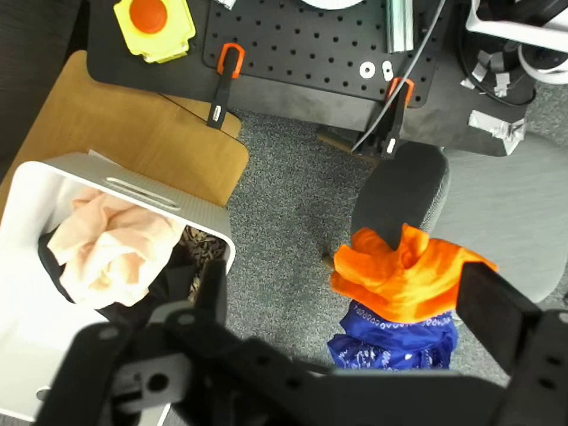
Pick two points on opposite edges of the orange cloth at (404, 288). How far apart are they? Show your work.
Physical size ≈ 14.0 cm
Endpoints: (391, 320), (427, 234)
Apparent size = √((427 - 391)² + (320 - 234)²) = 93 px
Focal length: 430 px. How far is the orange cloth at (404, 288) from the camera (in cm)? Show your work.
Distance from the camera = focal length · physical size / apparent size = 430 · 14.0 / 93 = 64.7 cm
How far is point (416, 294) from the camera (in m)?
0.62
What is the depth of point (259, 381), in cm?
8.5
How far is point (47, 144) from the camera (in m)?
0.69
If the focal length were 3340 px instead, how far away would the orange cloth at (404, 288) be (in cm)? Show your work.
Distance from the camera = focal length · physical size / apparent size = 3340 · 14.0 / 93 = 502.8 cm
